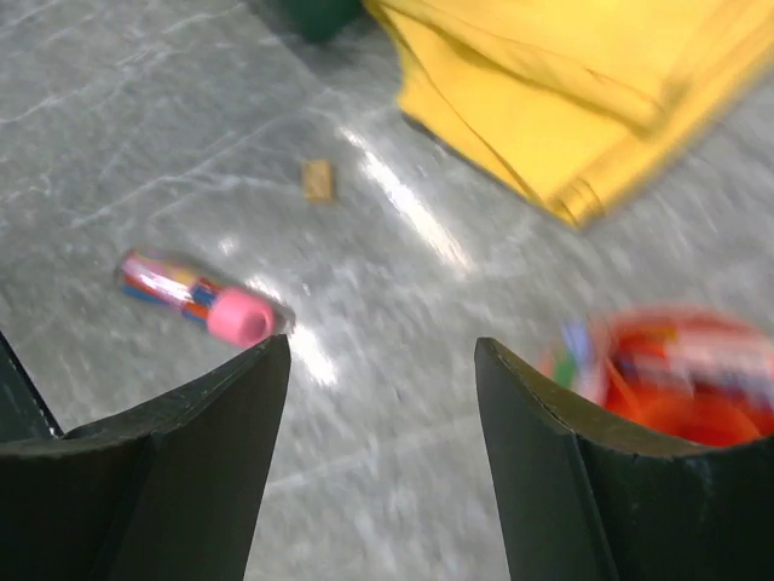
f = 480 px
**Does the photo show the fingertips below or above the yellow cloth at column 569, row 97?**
below

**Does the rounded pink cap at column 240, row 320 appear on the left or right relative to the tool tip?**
left

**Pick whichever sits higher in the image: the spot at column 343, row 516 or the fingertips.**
the fingertips

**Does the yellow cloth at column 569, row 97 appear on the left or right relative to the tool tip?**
right

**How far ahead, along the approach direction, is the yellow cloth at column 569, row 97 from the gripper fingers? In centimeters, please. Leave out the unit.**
25.1

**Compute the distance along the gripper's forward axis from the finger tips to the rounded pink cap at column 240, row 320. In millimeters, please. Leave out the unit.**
127

